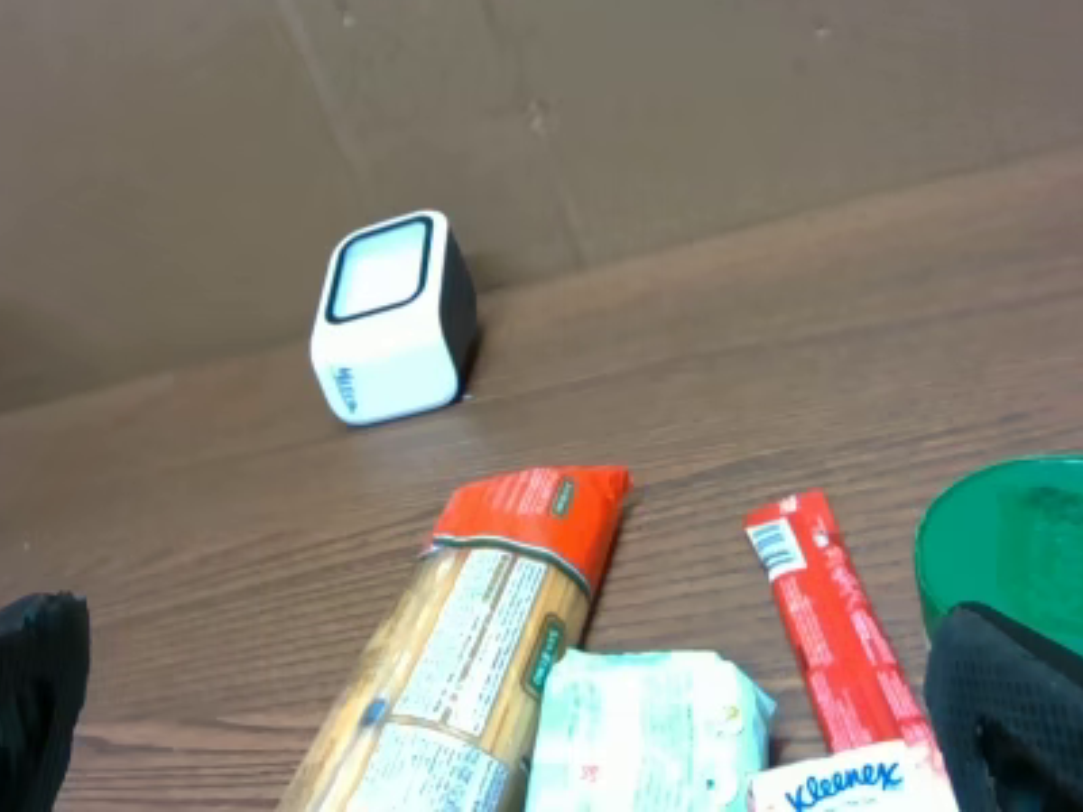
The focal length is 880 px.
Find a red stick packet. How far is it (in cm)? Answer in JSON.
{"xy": [859, 691], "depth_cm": 26.6}
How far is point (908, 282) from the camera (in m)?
0.473
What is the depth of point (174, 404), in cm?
71.8
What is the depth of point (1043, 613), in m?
0.185
